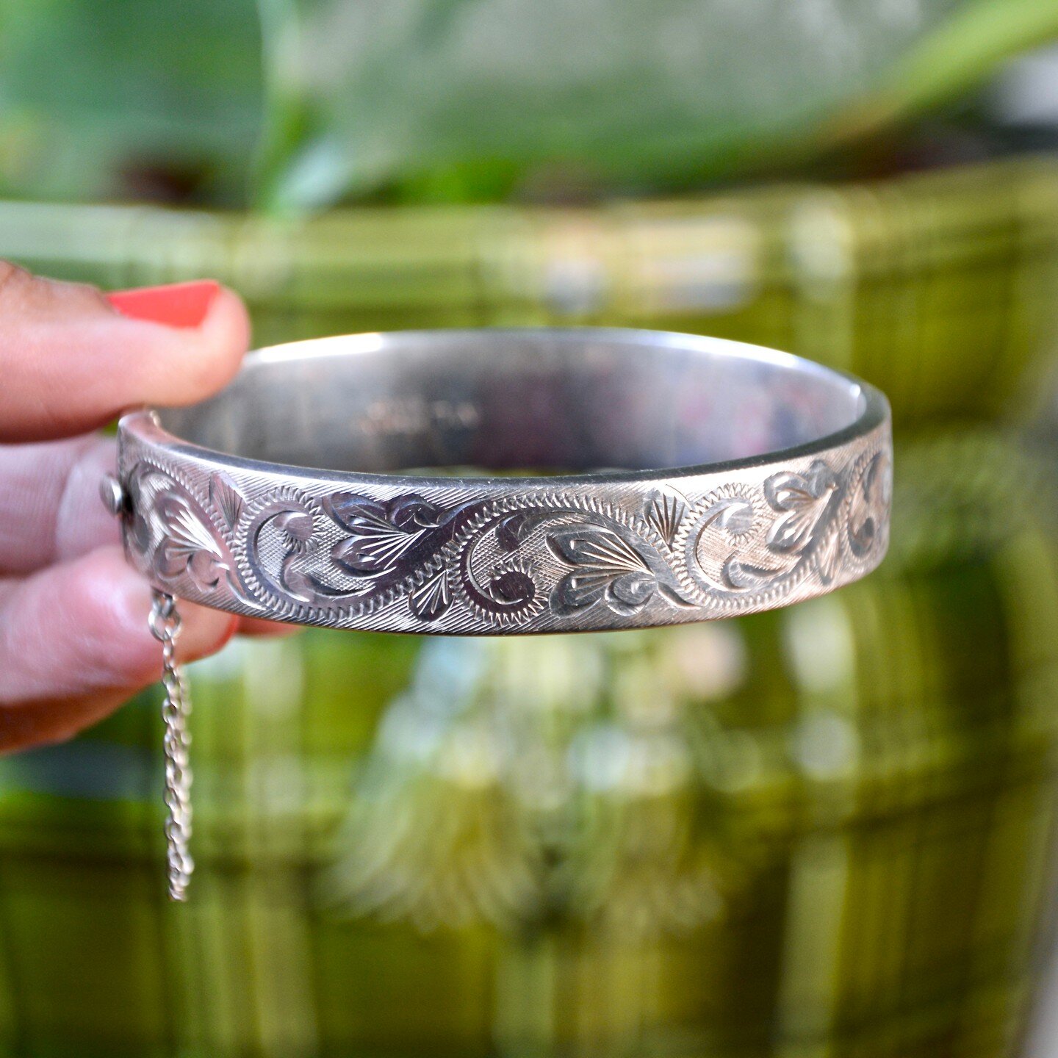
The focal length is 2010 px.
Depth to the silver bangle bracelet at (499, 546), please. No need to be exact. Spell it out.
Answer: Fifteen centimetres
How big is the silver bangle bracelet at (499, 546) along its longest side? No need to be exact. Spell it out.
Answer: Six centimetres
